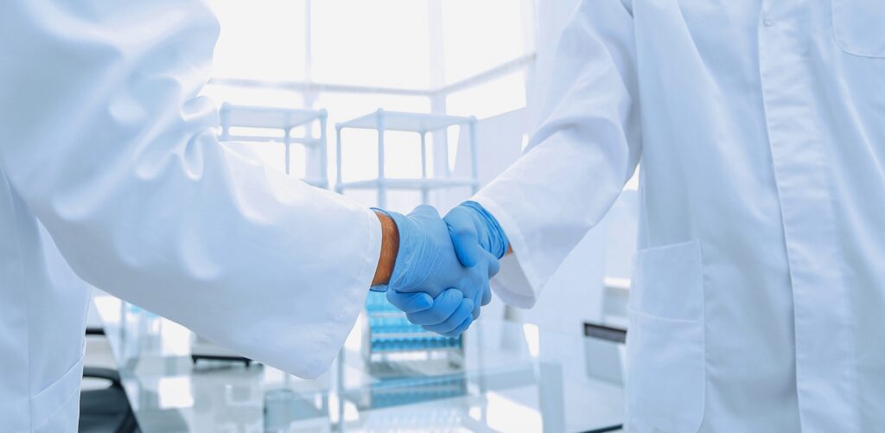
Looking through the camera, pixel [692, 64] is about 926 mm away.
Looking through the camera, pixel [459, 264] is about 891 mm away.
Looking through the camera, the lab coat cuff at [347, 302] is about 779 mm away.
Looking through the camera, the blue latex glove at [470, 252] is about 883 mm away.
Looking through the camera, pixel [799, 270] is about 870 mm away.
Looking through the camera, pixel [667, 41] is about 939 mm away.
